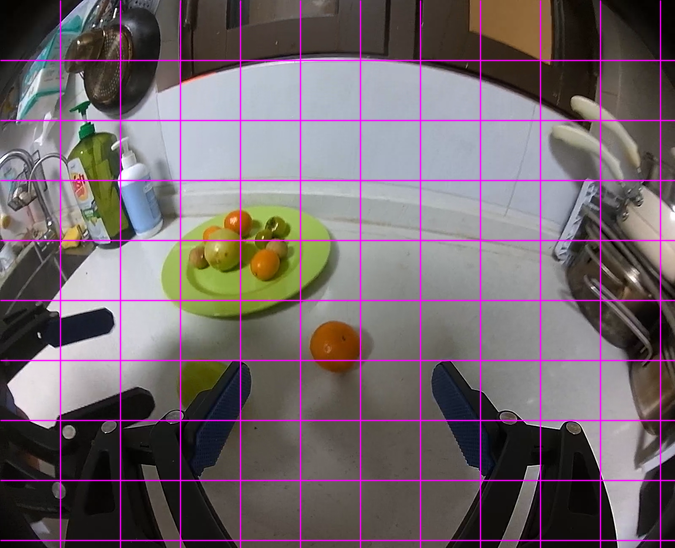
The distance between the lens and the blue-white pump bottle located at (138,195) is 31 cm.
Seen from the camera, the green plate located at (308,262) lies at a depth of 30 cm.
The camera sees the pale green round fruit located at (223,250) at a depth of 27 cm.
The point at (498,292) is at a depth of 29 cm.
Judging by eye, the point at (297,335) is 24 cm from the camera.
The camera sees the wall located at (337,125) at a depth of 31 cm.
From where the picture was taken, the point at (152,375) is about 20 cm away.
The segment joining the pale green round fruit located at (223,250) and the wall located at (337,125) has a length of 22 cm.
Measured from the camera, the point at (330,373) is 21 cm away.
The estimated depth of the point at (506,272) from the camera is 32 cm.
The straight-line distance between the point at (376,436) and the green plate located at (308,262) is 20 cm.
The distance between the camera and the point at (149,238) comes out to 37 cm.
